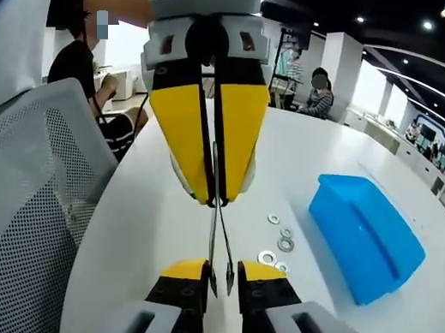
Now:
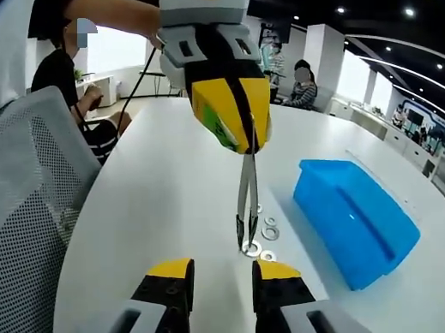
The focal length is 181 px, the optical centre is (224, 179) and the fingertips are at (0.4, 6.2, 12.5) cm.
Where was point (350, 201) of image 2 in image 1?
[361, 217]
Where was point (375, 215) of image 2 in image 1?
[384, 232]
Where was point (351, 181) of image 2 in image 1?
[364, 197]
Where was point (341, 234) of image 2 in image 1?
[352, 250]
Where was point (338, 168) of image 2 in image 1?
[353, 184]
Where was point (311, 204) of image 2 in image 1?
[325, 218]
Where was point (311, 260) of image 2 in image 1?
[322, 274]
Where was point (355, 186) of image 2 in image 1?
[367, 202]
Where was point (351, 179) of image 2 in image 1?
[364, 195]
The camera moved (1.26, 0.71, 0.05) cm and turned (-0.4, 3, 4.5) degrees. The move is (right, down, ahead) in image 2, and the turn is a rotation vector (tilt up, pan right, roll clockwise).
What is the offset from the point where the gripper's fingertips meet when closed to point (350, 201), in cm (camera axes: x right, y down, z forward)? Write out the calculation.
In image 1: (361, 217)
Lens distortion: too large to triangulate
Depth by eye ≈ 23.3 cm
Right of the camera ≈ 19.7 cm
Down from the camera ≈ 3.5 cm
Offset = (right, down, depth) - fingertips = (19.7, 3.5, 23.3) - (0.4, 6.2, 12.5) = (19.3, -2.7, 10.8) cm
Would closing now pinch that exact spot? no
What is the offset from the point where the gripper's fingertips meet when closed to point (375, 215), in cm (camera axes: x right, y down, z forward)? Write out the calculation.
In image 1: (384, 232)
Lens distortion: too large to triangulate
Depth by eye ≈ 18.9 cm
Right of the camera ≈ 21.8 cm
Down from the camera ≈ 5.2 cm
Offset = (right, down, depth) - fingertips = (21.8, 5.2, 18.9) - (0.4, 6.2, 12.5) = (21.4, -1.0, 6.4) cm
Would closing now pinch that exact spot? no
